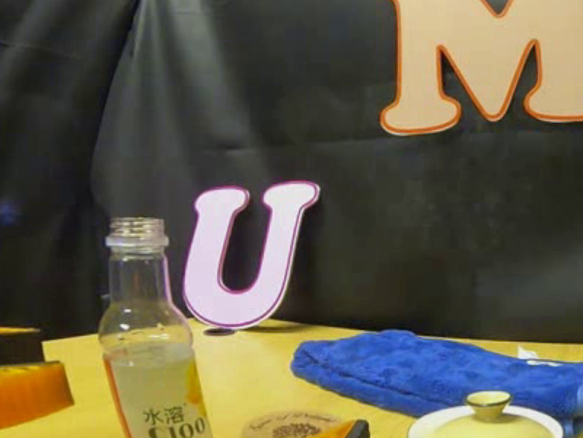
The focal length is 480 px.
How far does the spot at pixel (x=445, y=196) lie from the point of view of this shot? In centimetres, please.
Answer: It's about 70.3cm away.
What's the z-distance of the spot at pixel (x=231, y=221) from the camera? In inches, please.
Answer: The camera is 37.0in from the spot at pixel (x=231, y=221).
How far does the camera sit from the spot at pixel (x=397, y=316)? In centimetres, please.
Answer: Depth: 79.6cm.
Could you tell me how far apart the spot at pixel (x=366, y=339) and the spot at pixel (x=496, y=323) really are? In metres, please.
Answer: About 0.258m apart.
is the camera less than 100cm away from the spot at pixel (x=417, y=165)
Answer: yes
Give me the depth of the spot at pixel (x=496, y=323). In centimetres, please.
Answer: I'd say 68.1cm.
